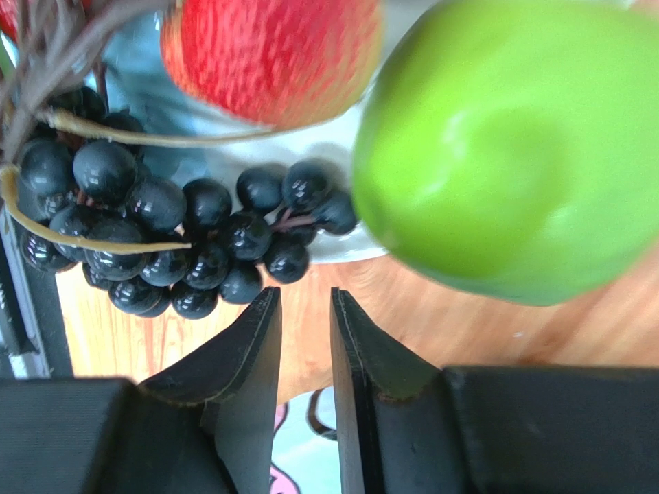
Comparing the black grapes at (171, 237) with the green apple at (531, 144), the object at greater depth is the black grapes.
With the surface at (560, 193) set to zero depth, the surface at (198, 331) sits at 0.172 m.
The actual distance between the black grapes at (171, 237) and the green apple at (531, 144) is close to 0.107 m.
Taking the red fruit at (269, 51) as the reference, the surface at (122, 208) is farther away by 0.051 m.
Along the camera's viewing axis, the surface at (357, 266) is 0.214 m out.
